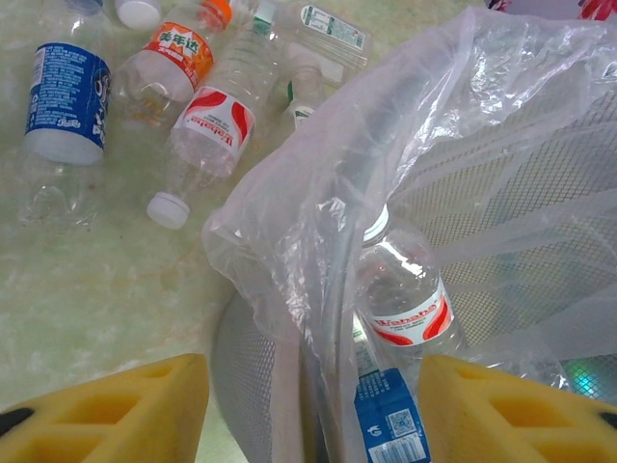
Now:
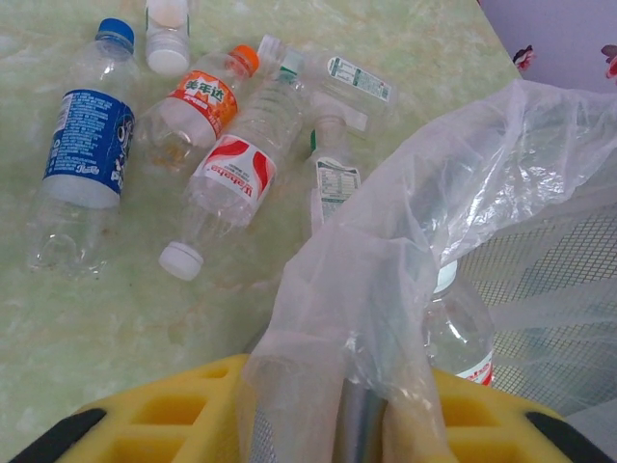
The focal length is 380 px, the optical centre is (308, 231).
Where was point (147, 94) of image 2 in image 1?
[120, 49]
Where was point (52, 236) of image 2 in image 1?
[41, 188]
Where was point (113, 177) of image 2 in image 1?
[95, 131]
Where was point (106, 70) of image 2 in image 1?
[76, 24]
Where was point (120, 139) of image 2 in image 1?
[98, 93]
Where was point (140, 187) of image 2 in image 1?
[122, 143]
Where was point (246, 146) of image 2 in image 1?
[224, 96]
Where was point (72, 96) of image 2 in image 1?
[45, 50]
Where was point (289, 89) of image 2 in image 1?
[264, 39]
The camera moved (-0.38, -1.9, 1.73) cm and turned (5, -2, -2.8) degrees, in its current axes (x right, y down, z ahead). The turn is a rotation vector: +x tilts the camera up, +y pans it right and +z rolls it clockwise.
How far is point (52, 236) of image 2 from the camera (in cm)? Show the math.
In image 1: (41, 188)
Lens distortion: small
Corrected for the turn = (41, 188) rotated by (-5, 2, 2.8) degrees = (64, 210)
Shift in y = 210 - 236 = -26 px
Pixels from centre = 210 - 231 = -21 px
Depth = (focal length * move down - pixels from centre * move ahead) / shift = (380 * (-1.9) - (-21) * 1.73) / (-26) = (-722 - (-36.33)) / (-26) = -685.67 / (-26) = 26.4 cm
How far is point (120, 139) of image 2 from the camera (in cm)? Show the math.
In image 1: (98, 93)
Lens distortion: small
Corrected for the turn = (98, 93) rotated by (-5, 2, 2.8) degrees = (126, 122)
Shift in y = 122 - 139 = -17 px
Pixels from centre = 122 - 231 = -109 px
Depth = (focal length * move down - pixels from centre * move ahead) / shift = (380 * (-1.9) - (-109) * 1.73) / (-17) = (-722 - (-188.57)) / (-17) = -533.43 / (-17) = 31.4 cm
